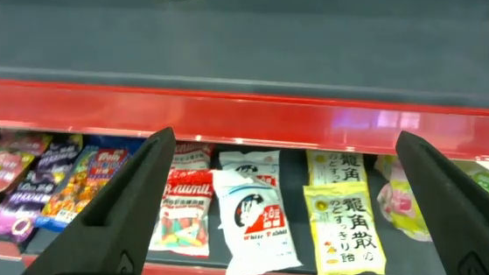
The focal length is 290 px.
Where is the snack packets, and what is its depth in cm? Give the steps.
Location: (248, 222)
Opposite edges: (241, 175), (264, 273)
Size in pixels = √((264 - 241)² + (273 - 175)²) = 101 px
True size ≈ 18.4 cm
Depth = focal length × true size / size in pixels = 290 × 18.4 / 101 = 52.8 cm
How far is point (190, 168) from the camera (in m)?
0.648
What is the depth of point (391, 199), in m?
0.560
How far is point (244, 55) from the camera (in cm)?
24.2
